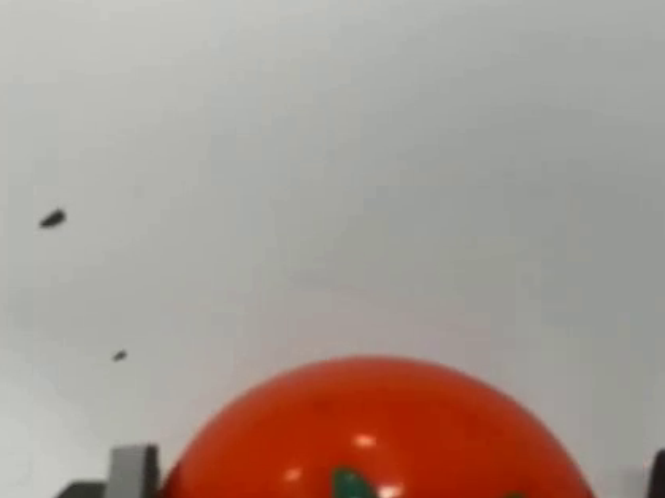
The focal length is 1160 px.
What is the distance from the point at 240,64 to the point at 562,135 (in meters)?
0.048

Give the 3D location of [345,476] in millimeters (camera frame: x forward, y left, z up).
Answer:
(146, -2, -29)

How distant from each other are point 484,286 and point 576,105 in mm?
29

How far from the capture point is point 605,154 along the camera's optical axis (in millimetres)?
179

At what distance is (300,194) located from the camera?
0.585 ft

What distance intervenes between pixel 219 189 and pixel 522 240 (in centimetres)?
4.6

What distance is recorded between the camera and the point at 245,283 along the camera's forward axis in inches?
7.03

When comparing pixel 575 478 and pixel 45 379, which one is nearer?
pixel 575 478

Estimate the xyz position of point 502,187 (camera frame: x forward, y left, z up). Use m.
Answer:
(0.179, -0.025, 0.009)

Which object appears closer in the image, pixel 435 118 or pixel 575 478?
pixel 575 478

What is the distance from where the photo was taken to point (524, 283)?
17.9cm

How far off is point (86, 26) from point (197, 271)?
0.133ft

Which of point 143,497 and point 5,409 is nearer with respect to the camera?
point 143,497

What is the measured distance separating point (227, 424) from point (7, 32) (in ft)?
0.231

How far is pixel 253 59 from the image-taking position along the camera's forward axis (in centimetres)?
17.7

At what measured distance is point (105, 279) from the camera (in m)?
0.178

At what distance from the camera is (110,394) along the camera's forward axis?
0.179 meters

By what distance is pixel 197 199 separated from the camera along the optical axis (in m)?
0.178

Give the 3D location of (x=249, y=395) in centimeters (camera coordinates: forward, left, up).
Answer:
(15.6, 1.1, -2.0)

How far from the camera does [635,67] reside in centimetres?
17.8

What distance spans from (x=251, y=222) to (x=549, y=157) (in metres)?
0.045
